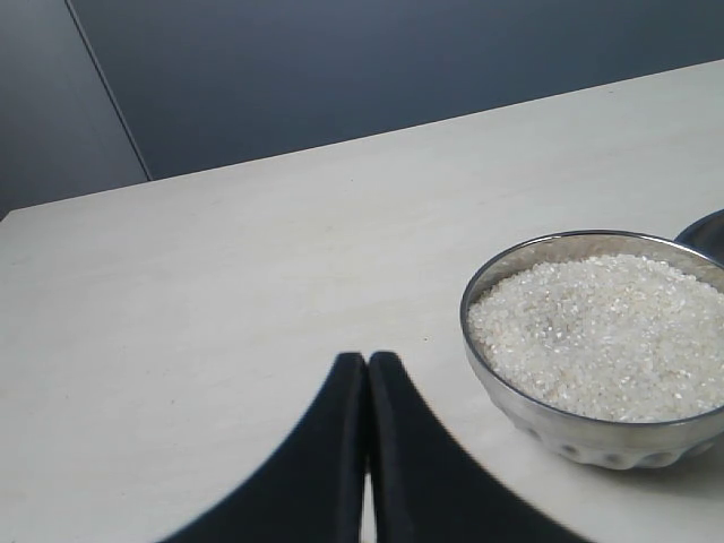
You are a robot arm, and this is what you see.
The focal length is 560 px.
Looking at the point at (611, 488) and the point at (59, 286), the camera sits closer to the point at (611, 488).
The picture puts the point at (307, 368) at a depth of 15 inches.
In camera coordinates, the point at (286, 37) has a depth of 34 inches.
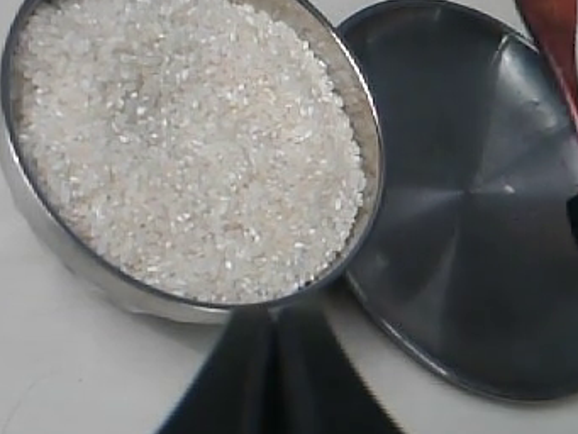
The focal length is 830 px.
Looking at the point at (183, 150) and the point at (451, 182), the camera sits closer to the point at (183, 150).
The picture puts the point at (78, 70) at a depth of 10 inches.
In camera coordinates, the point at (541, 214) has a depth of 16 inches.
